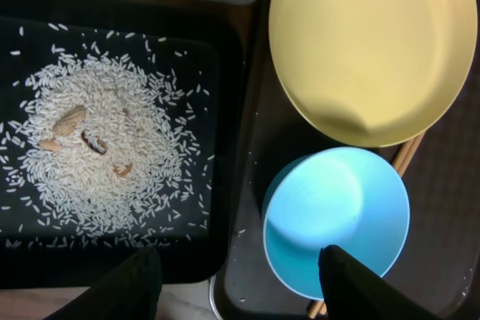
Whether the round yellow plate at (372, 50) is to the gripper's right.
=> yes
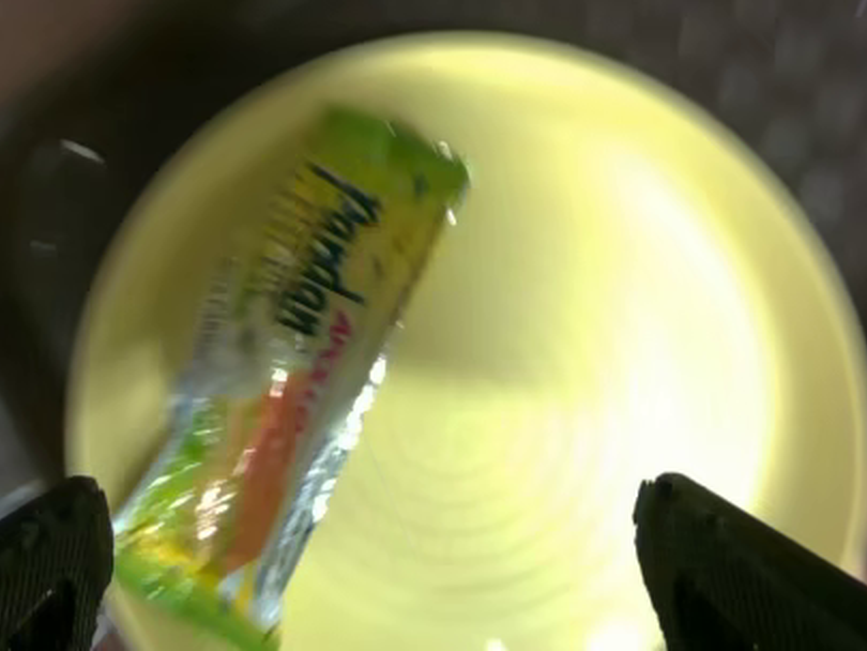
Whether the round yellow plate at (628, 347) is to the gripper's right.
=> yes
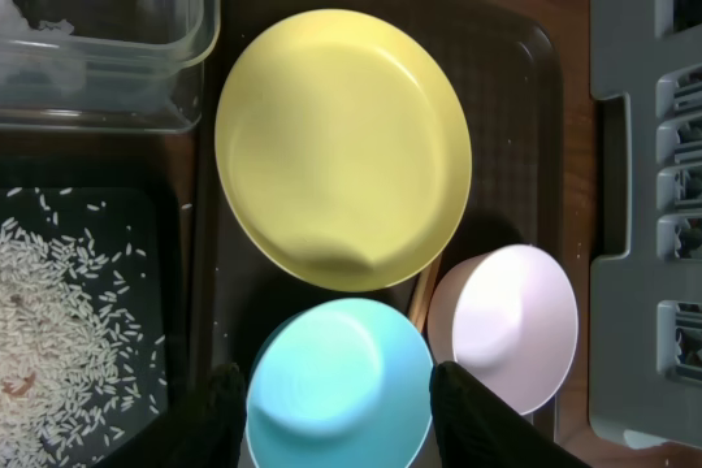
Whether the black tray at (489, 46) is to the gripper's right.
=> yes
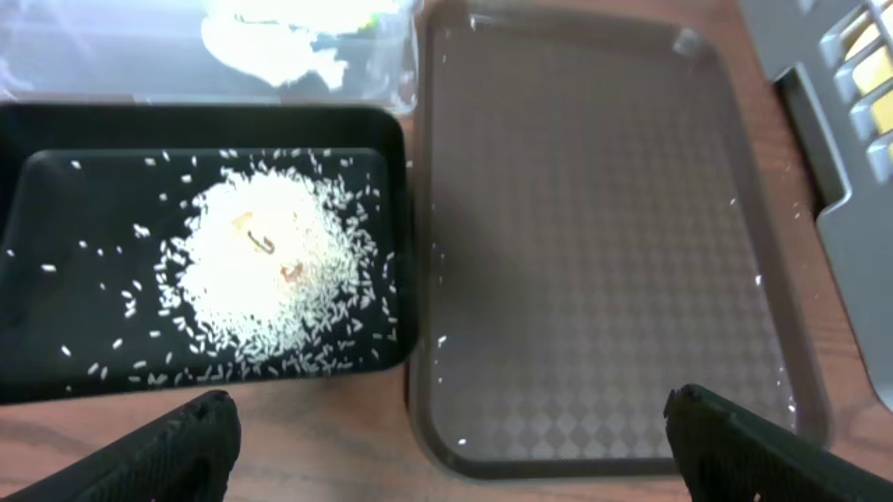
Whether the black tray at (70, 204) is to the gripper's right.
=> no
